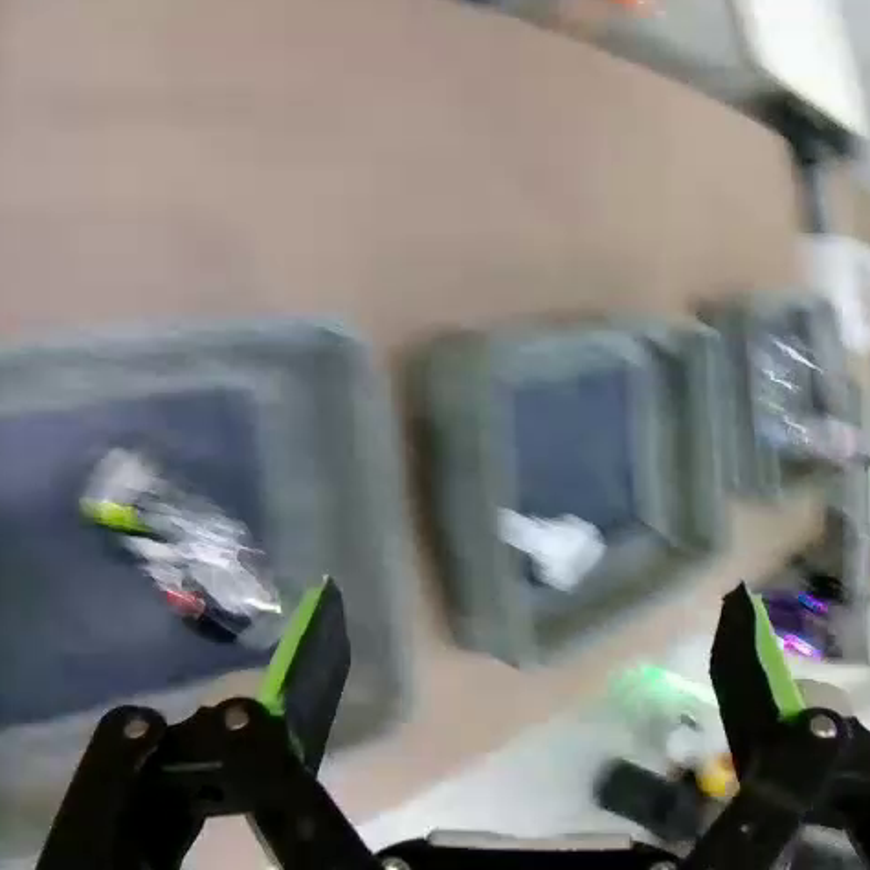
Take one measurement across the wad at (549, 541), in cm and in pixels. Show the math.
Actual size ≈ 6.1 cm
Edge pixels: (546, 584), (552, 518)
Size in the image = sqrt((552 - 546)^2 + (584 - 518)^2) = 66 px
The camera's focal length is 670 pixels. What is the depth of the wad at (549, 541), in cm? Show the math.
Depth = focal length * actual size / size in the image = 670 * 6.1 / 66 = 61.9 cm
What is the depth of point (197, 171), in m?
0.371
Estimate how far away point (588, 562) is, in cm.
60.4
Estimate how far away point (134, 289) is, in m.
0.342
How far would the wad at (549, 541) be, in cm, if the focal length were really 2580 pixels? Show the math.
Depth = focal length * actual size / size in the image = 2580 * 6.1 / 66 = 238.5 cm
